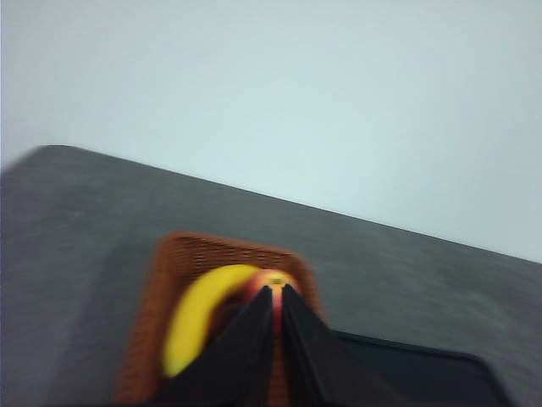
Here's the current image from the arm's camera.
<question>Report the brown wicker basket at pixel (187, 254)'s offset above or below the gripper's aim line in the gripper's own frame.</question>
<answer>Down 16 cm</answer>
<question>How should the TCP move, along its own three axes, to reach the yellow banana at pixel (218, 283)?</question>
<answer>Left 7 cm, then down 17 cm, then forward 28 cm</answer>
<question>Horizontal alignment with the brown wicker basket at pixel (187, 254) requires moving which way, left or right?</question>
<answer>Left</answer>
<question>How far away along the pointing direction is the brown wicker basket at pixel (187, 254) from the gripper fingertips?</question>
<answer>About 33 cm</answer>
